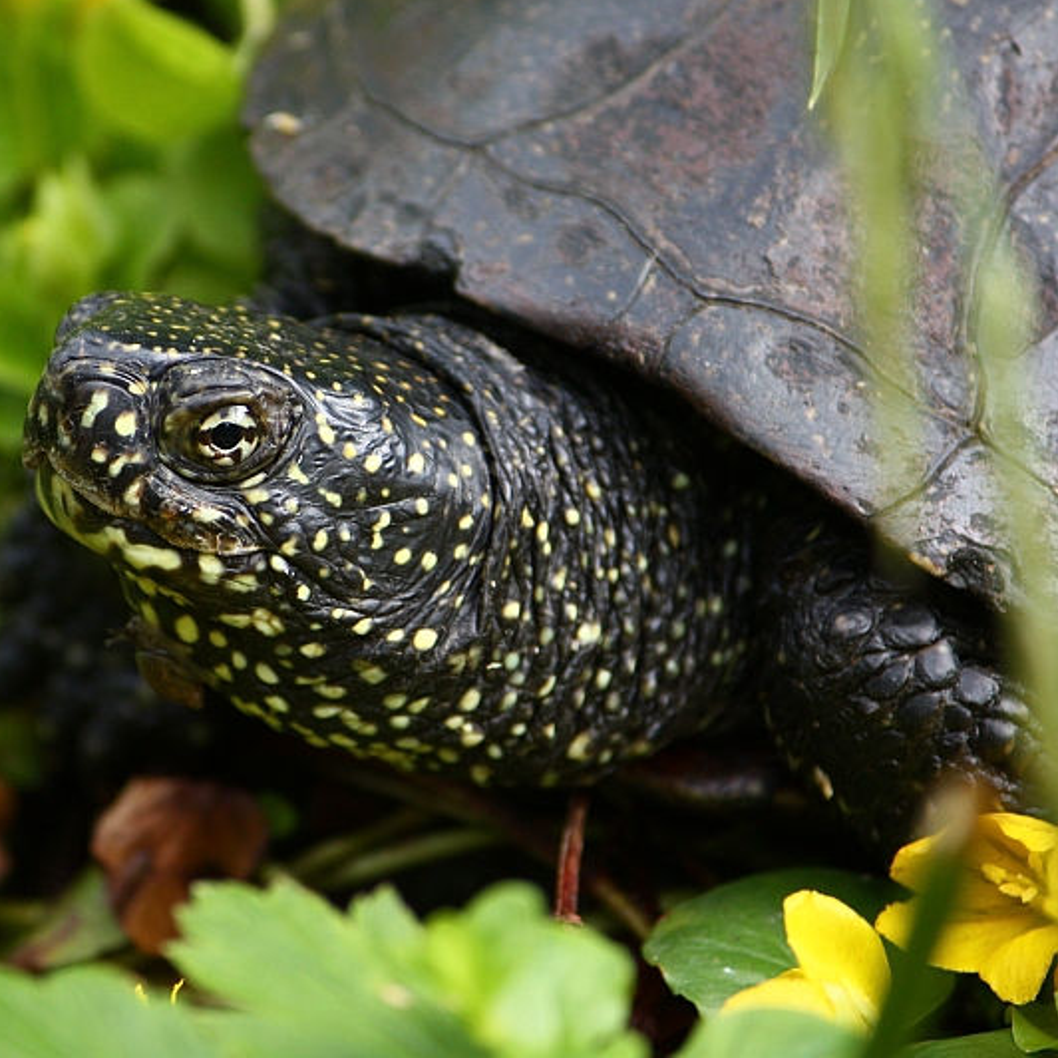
Input: Say which is nearer to the lens: pixel (52, 265) or pixel (993, 852). Answer in a sentence.
Output: The nearer one is pixel (993, 852).
Input: Find the distance between the green leaf seen at (746, 931) and the camera. Report lengths in cm. Tell me briefly.
Output: Maybe 19.6cm.
Input: Depth estimate for pixel (945, 734), please. Report lengths in cm. Tell me briefly.
Output: Around 20.2cm.
Input: I want to know how far pixel (297, 685) is from the camera. Report lengths in cm. Tell me briefly.
Output: 19.8cm, roughly.
